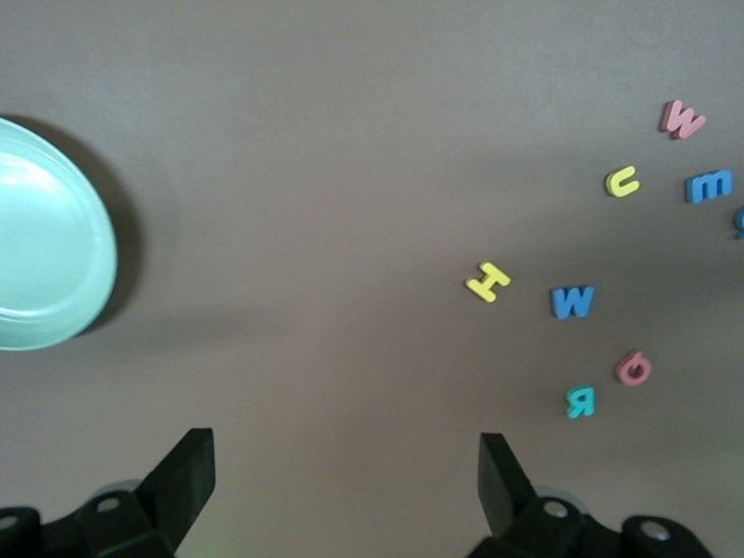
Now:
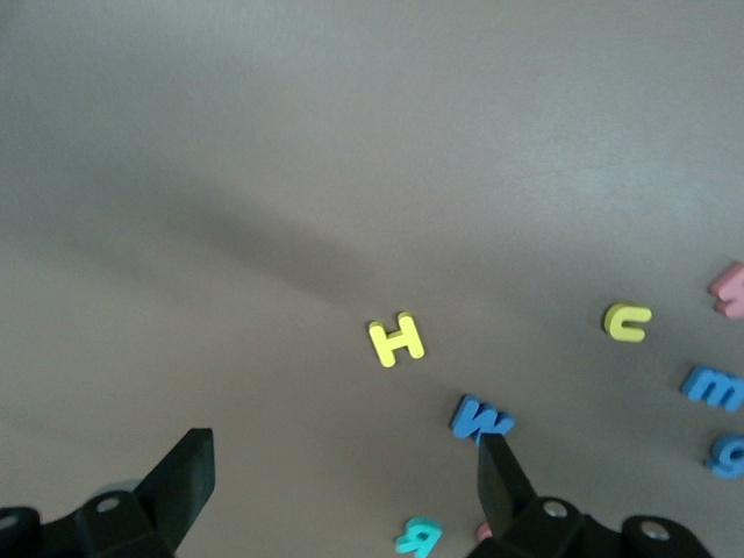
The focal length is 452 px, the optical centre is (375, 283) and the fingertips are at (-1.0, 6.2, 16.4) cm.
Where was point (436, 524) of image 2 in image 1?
[585, 385]
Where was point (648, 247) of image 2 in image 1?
[604, 129]
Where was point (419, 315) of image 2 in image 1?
[492, 258]
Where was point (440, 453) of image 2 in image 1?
[559, 337]
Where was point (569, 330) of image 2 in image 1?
[589, 209]
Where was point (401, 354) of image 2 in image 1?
[496, 288]
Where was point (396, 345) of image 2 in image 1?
[490, 284]
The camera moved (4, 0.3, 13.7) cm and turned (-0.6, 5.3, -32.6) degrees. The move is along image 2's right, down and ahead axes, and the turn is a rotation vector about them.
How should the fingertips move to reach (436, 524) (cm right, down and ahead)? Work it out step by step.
Match in image 1: (585, 385)
Lens distortion: small
Without the rotation = (585, 385) rotated by (0.6, -5.3, 32.6) degrees = (455, 460)
Disparity in y = 460 − 524 = -64 px
Pixels from centre = 460 − 283 = 177 px
Depth = (focal length × move down − pixels from centre × move ahead) ÷ disparity = (452 × 0.3 − 177 × 13.7) ÷ (-64) = (135.6 − 2424.9) ÷ (-64) = -2289.3 ÷ (-64) = 35.8 cm
Right of the camera ≈ 4.8 cm
Down from the camera ≈ 19.3 cm
Offset = (right, down, depth) − fingertips = (4.8, 19.3, 35.8) − (-1.0, 6.2, 16.4) = (5.8, 13.1, 19.4) cm
Between the fingers? no
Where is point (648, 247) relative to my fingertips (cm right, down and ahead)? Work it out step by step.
Match in image 1: (604, 129)
Lens distortion: small
Without the rotation = (604, 129) rotated by (0.6, -5.3, 32.6) degrees = (601, 261)
Disparity in x = 601 − 648 = -47 px
Pixels from centre = 601 − 375 = 226 px
Depth = (focal length × move right − pixels from centre × move ahead) ÷ disparity = (452 × 4 − 226 × 13.7) ÷ (-47) = (1808 − 3096.2) ÷ (-47) = -1288.2 ÷ (-47) = 27.4 cm
Right of the camera ≈ 16.7 cm
Down from the camera ≈ -2.3 cm
Offset = (right, down, depth) − fingertips = (16.7, -2.3, 27.4) − (-1.0, 6.2, 16.4) = (17.7, -8.5, 11.0) cm
Between the fingers? no
